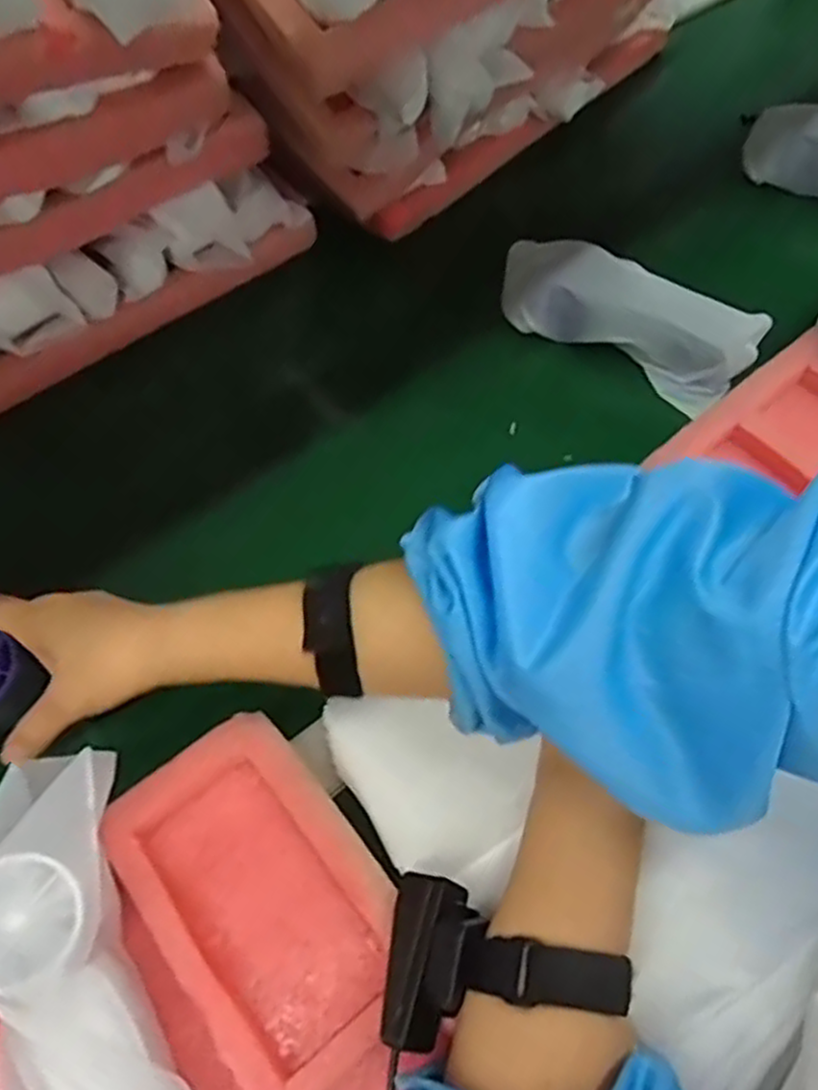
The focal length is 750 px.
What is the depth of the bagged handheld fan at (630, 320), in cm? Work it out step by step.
Endpoints: (504, 268), (749, 367)
Physical size ≈ 20.3 cm
Size in pixels = √((749 - 504)² + (367 - 268)²) = 264 px
Depth = focal length × physical size / size in pixels = 750 × 20.3 / 264 = 57.7 cm
